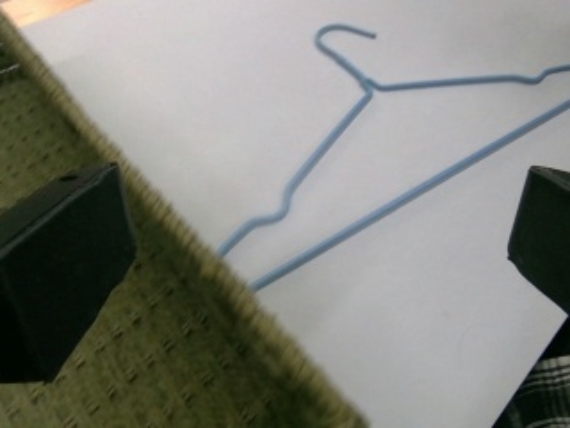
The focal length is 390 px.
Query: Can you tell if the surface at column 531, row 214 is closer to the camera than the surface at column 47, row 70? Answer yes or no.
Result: Yes
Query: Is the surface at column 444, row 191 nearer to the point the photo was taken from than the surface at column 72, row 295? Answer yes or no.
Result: No
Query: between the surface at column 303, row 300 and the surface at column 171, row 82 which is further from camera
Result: The surface at column 171, row 82
